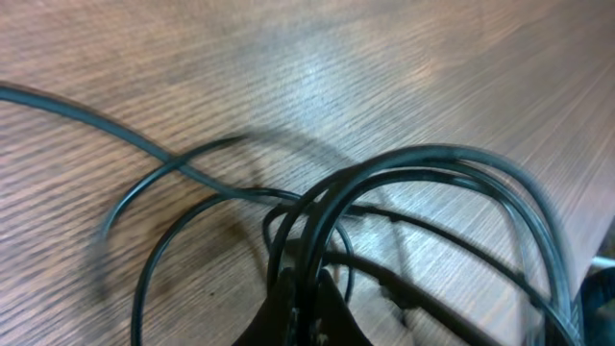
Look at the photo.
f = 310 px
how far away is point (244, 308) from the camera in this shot ~0.139 m
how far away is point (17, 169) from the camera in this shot ~0.091 m
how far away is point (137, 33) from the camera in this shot ~0.106 m
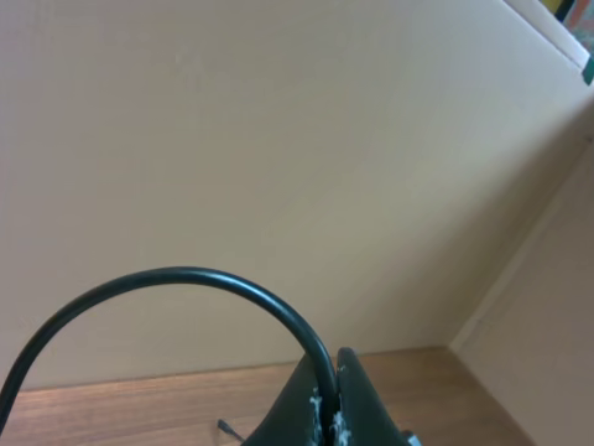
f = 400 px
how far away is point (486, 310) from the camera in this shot ~0.995 m
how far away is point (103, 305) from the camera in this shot ~0.573 m
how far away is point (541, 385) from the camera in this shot ~0.849 m
